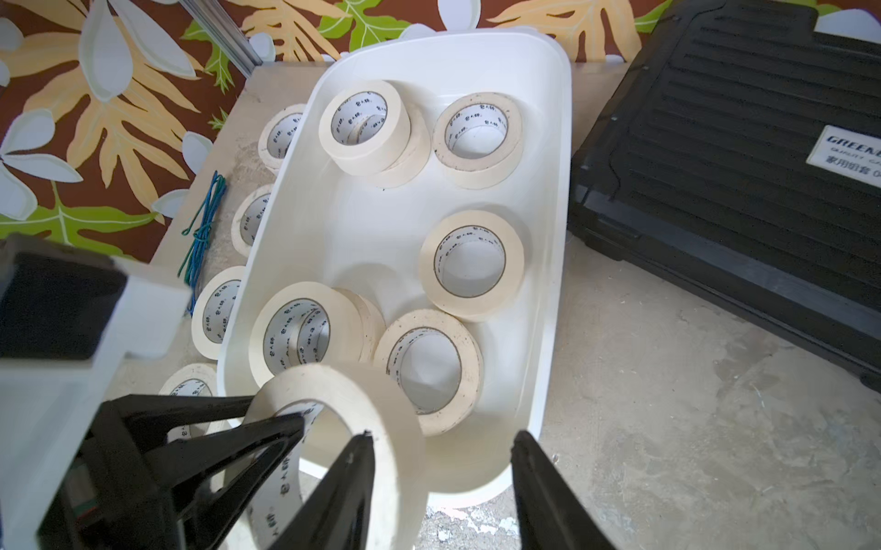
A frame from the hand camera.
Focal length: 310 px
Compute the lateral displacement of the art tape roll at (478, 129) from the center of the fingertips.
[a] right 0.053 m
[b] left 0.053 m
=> [a] right 0.053 m
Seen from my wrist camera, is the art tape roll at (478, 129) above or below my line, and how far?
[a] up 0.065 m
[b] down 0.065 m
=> [a] up 0.065 m
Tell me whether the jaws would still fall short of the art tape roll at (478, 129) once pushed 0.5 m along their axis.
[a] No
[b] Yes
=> [a] No
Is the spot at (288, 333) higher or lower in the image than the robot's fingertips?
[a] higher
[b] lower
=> [a] higher
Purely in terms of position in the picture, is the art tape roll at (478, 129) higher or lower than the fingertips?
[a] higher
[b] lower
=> [a] higher
